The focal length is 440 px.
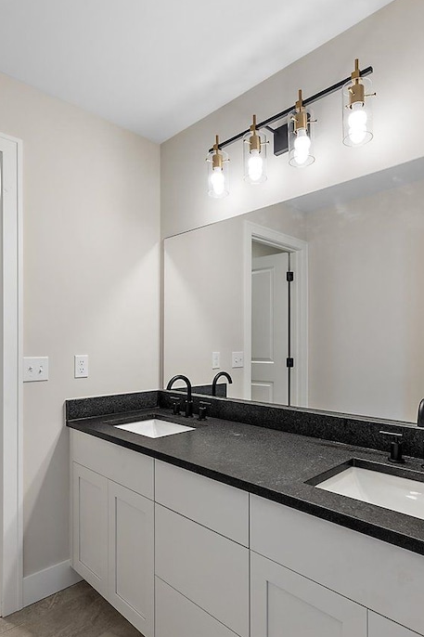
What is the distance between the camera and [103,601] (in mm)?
2032

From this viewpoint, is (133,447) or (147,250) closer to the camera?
(133,447)

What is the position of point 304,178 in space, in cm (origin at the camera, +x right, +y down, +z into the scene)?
(38, -57, 182)

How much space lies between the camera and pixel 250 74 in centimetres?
196

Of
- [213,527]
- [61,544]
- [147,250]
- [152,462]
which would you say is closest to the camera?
[213,527]

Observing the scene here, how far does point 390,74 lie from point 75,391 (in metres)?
1.88

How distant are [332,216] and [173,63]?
94 cm

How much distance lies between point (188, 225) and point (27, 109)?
2.95 ft

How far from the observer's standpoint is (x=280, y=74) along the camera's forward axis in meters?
1.92

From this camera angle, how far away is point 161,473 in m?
1.51

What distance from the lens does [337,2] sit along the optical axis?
1.55 m

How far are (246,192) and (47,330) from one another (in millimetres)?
1131

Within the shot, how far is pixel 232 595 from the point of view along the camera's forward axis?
120 cm

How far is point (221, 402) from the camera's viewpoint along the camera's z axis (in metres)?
2.16

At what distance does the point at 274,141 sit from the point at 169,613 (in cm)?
187

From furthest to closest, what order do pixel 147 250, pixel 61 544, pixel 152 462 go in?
pixel 147 250 > pixel 61 544 > pixel 152 462

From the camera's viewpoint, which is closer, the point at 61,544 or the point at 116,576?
the point at 116,576

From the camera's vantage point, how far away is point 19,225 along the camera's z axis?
6.59ft

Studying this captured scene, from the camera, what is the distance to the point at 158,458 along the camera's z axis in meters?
1.50

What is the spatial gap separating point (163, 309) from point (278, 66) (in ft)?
4.38

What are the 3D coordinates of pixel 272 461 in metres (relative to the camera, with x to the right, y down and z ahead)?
(0.19, 0.46, 1.37)

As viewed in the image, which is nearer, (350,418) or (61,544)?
(350,418)

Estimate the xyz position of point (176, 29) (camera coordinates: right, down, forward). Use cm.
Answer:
(-13, -109, 172)
